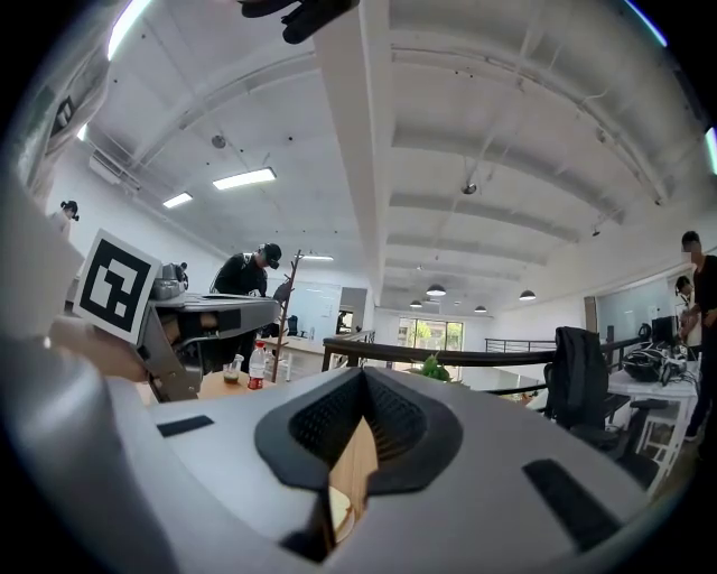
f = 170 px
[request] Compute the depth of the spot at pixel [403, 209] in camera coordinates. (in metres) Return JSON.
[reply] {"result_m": 3.504}
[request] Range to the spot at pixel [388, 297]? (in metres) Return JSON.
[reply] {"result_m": 6.844}
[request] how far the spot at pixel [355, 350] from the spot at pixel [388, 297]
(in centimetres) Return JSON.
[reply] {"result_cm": 608.8}
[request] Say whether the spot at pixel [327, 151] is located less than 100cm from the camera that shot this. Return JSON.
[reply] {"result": false}
